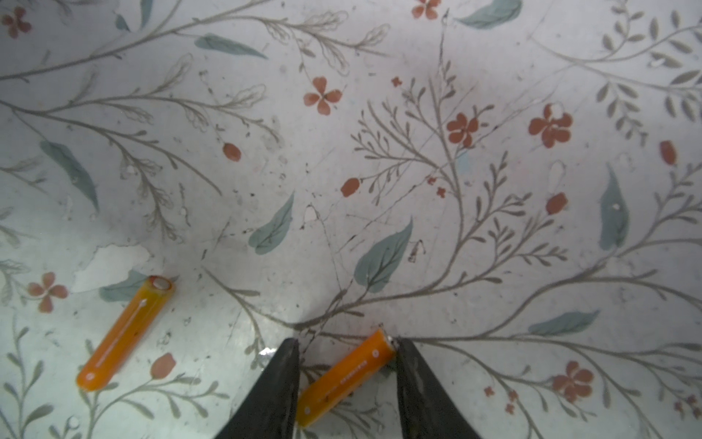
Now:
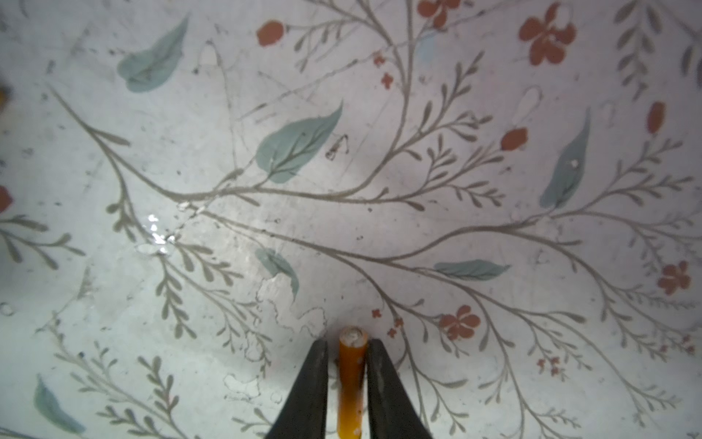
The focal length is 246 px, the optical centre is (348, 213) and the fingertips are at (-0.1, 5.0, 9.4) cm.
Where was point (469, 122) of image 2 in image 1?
[514, 202]
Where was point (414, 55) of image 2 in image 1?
[456, 169]
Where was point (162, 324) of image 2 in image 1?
out of view
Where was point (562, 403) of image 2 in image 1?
out of view
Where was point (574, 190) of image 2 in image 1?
[627, 227]
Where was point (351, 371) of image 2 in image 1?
out of view
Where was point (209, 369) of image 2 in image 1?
out of view
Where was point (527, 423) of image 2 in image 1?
out of view
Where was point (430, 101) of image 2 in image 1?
[478, 196]
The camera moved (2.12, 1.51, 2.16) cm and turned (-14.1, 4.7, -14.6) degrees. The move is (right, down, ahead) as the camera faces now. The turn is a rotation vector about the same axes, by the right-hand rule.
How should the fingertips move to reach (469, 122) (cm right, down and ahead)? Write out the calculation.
In image 1: (514, 202)
Lens distortion: small, but non-square pixels can throw off triangulation
Depth by eye ~ 8.0 cm
Right of the camera ~ 4.0 cm
Down from the camera ~ -2.8 cm
From the fingertips = (right, down, depth) - fingertips = (4.0, -2.8, 8.0) - (-0.1, 5.0, 9.4) = (4.1, -7.8, -1.4) cm
Between the fingers? no
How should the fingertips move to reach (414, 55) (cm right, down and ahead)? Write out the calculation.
In image 1: (456, 169)
Lens distortion: small
With the camera's turn undone = (456, 169) rotated by (14.1, -4.7, 14.6) degrees = (454, 134)
Shift in y = 134 - 55 = 79 px
Pixels from centre = 134 - 213 = -79 px
Depth = (focal length * move down - pixels from centre * move ahead) / shift = (246 * 1.51 - (-79) * 2.16) / 79 = (371.46 - (-170.64)) / 79 = 542.1 / 79 = 6.9 cm
Right of the camera ~ 1.9 cm
Down from the camera ~ -4.1 cm
From the fingertips = (right, down, depth) - fingertips = (1.9, -4.1, 6.9) - (-0.1, 5.0, 9.4) = (2.0, -9.1, -2.5) cm
Between the fingers? no
